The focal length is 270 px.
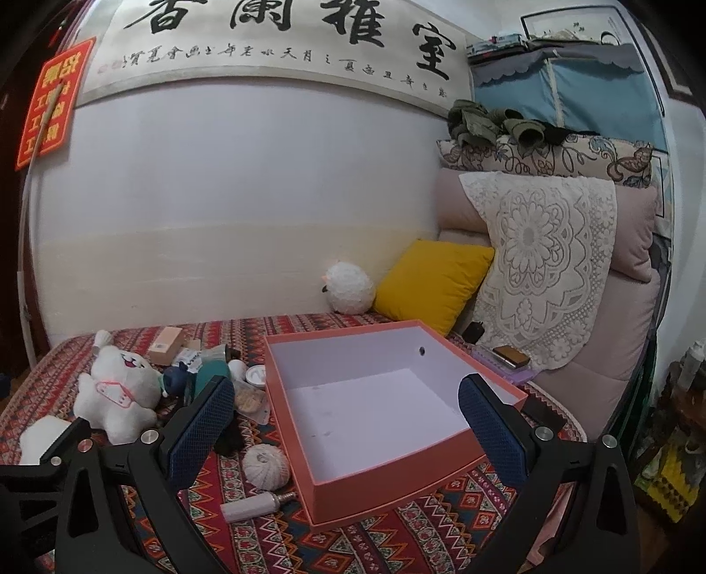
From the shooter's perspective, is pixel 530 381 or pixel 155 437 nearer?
pixel 155 437

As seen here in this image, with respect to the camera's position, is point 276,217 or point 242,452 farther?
point 276,217

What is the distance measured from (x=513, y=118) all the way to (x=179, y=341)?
4.180 ft

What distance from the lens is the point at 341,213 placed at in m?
0.953

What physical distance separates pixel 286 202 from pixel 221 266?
0.308 meters

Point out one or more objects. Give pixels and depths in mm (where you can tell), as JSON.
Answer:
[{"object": "open orange box", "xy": [397, 481], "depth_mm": 262}, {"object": "lace-covered backrest", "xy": [542, 264]}, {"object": "white plush bear", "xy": [117, 392]}, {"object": "small white bottle", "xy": [253, 505], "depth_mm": 258}, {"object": "yellow cushion", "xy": [430, 282], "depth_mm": 874}, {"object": "round white plush", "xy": [348, 287], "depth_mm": 932}]

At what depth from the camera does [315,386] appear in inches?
21.91

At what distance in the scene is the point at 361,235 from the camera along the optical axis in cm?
101.0

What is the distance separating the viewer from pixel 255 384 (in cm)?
51.5

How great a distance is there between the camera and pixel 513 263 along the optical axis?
27.80 inches

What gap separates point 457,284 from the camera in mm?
816

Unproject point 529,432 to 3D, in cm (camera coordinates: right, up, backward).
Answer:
(5.9, -4.2, -6.6)

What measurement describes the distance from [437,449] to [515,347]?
604mm

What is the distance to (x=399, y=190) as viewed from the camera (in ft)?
3.350

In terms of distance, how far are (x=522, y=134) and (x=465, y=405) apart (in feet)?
2.977

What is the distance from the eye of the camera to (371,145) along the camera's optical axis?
916 mm

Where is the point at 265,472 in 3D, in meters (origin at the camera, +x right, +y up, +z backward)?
(-0.106, -0.224, -0.293)
